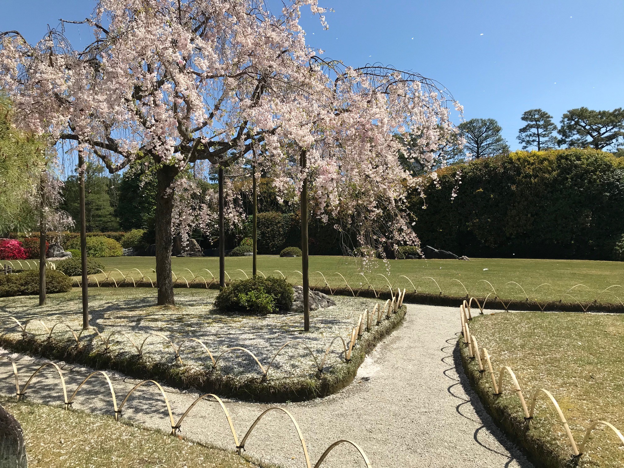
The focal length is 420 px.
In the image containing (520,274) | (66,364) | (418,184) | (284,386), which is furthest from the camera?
(520,274)

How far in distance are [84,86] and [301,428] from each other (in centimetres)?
600

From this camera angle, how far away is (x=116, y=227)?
3778 cm

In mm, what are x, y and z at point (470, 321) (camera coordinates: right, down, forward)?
(3207, 1771, 8422)

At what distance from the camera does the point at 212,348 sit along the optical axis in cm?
634

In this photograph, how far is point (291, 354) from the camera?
6102mm

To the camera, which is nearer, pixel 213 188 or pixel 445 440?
pixel 445 440

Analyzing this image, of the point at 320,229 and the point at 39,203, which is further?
the point at 320,229

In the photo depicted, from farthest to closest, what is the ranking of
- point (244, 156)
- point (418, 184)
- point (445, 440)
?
point (418, 184), point (244, 156), point (445, 440)

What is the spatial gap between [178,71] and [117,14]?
2.35m

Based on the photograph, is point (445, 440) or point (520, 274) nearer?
point (445, 440)

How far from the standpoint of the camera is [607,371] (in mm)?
5262

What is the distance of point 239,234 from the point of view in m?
25.6

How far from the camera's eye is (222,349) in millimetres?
6164

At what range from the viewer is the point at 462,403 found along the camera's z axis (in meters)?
4.91

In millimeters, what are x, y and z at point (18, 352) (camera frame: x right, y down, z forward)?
(-5050, 2042, 7180)

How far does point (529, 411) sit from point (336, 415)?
1932mm

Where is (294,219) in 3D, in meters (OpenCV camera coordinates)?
(-1.07, -0.87, 25.17)

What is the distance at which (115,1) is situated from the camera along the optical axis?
8.05m

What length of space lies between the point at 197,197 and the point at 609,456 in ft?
40.3

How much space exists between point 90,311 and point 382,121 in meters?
7.52

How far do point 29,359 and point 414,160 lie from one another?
903cm

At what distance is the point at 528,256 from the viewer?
21000 millimetres
